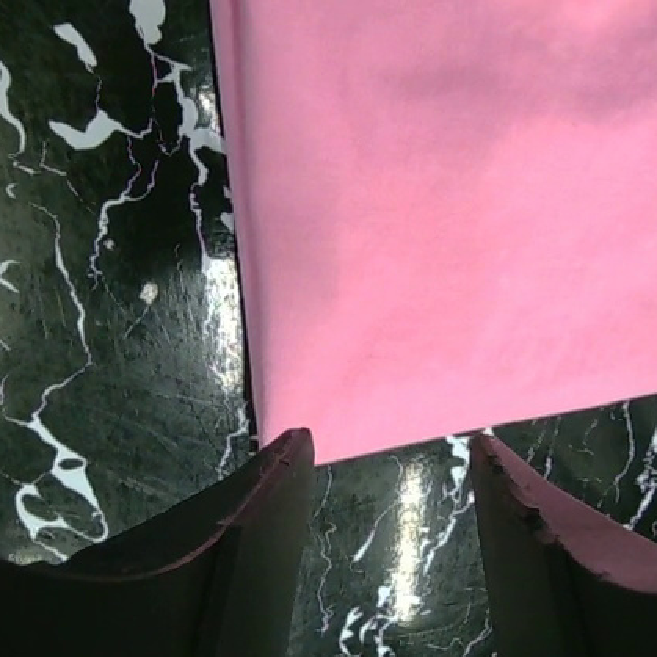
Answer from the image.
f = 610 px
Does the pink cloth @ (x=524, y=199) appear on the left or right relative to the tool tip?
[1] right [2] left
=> [1]
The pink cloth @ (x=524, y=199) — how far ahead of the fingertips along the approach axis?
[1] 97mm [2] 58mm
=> [1]
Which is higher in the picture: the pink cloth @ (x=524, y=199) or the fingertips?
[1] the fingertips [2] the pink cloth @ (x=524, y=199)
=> [2]
